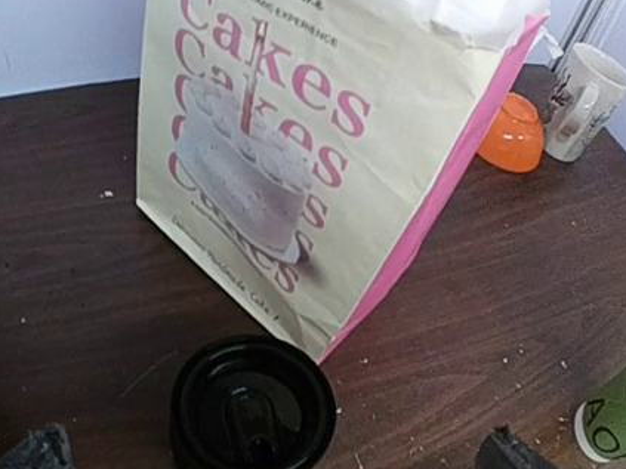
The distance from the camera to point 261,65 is 24 centimeters.
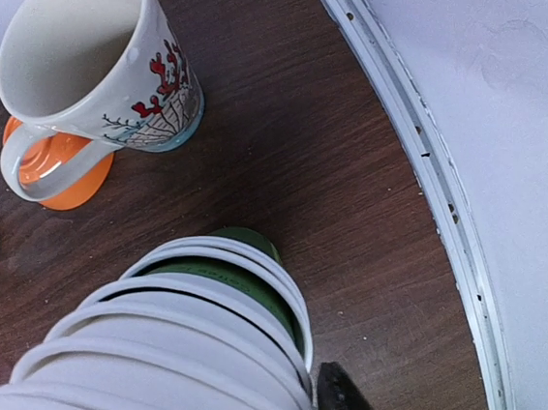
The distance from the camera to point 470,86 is 21 centimeters.
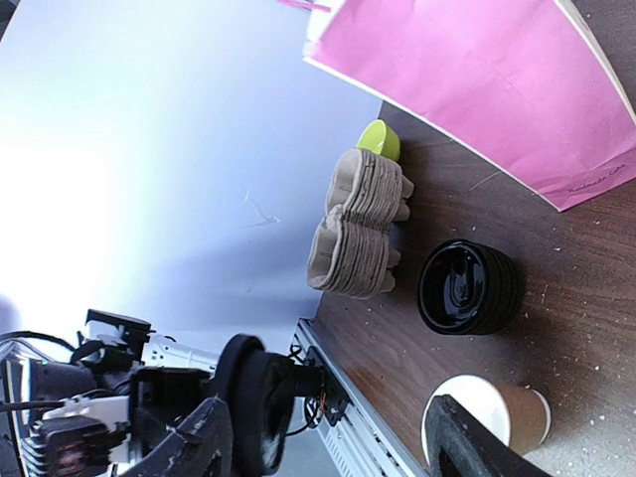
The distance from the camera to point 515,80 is 15 centimeters.
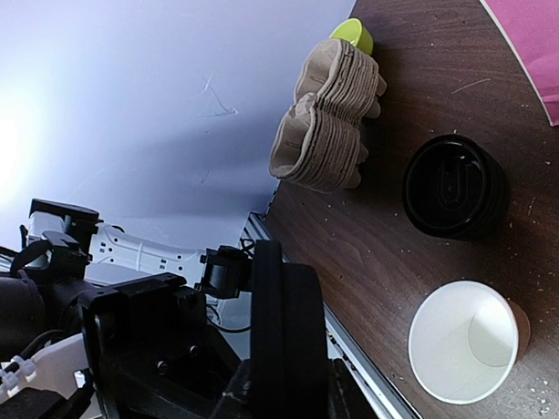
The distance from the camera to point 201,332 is 16 centimeters.
